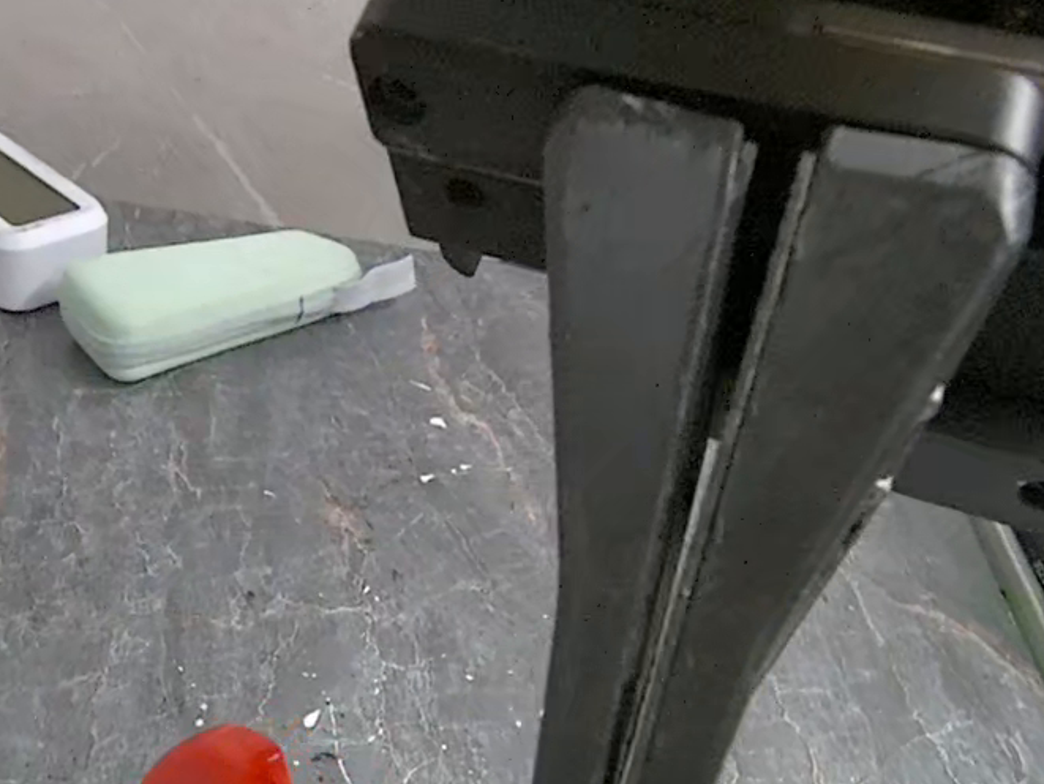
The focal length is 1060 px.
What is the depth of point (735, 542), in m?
0.096
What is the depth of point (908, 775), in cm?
48.4
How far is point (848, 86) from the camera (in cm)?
10.1
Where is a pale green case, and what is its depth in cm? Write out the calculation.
Position in the image: (161, 305)
Endpoints: (70, 330), (355, 258)
Apparent span = √((355 - 70)² + (330 - 258)²) = 294 px
Actual span ≈ 17.4 cm
Distance from the camera = focal length × actual span / apparent span = 1060 × 17.4 / 294 = 62.7 cm
